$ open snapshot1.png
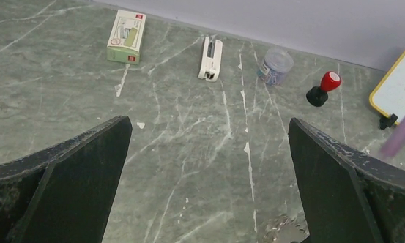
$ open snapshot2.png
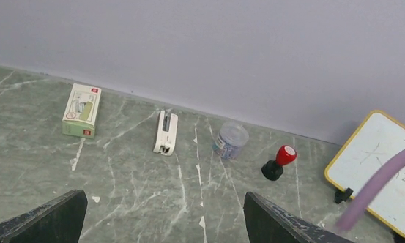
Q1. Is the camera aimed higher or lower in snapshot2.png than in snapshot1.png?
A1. higher

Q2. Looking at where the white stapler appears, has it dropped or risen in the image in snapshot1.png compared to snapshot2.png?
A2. risen

